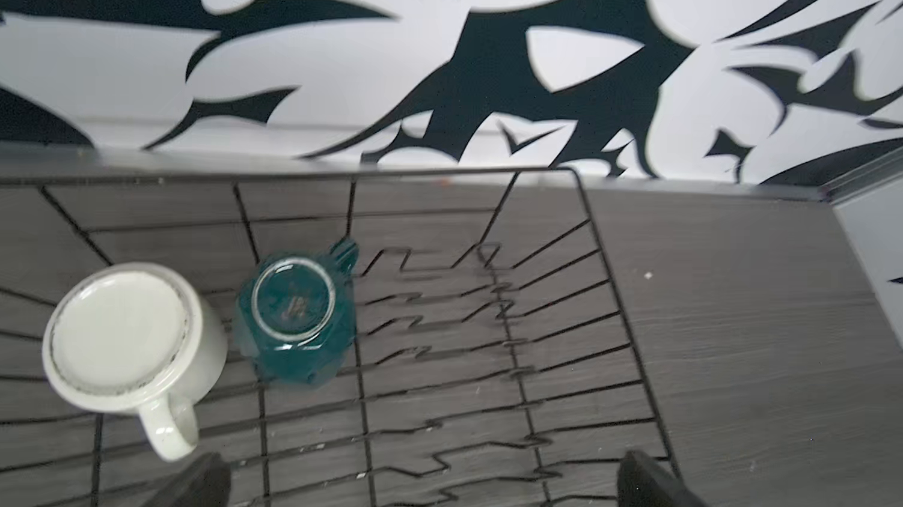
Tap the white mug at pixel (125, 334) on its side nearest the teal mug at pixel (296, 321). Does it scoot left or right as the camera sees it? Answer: left
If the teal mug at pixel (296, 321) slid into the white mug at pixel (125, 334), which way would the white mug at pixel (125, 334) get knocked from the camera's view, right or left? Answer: left
